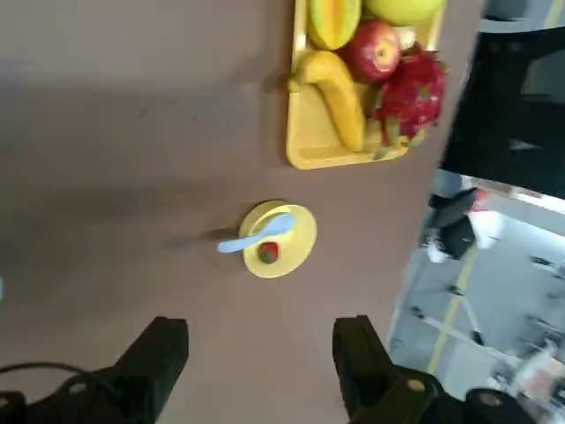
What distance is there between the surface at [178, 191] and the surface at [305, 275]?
My estimate is 29.0 cm.

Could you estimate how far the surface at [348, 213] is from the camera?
It's about 61.7 cm away.

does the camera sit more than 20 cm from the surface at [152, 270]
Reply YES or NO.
YES

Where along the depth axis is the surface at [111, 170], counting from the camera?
Somewhere near 38.0 cm.

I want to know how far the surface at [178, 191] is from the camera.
Approximately 43.2 cm.

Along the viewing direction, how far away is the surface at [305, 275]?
The camera is 61.9 cm from the surface at [305, 275].

